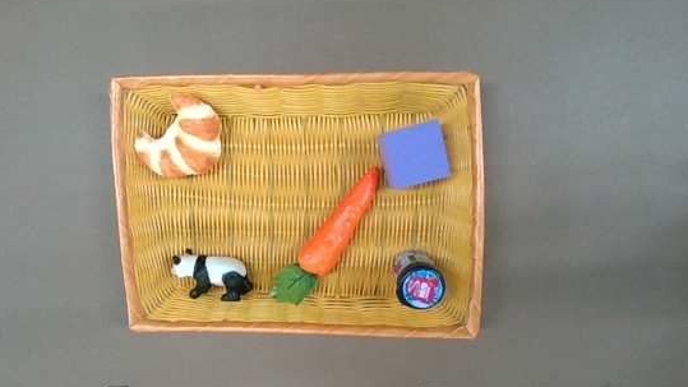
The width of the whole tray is 11.0 inches.
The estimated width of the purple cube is 2.5 inches.
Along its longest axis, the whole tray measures 15.7 inches.
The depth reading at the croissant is 21.6 inches.
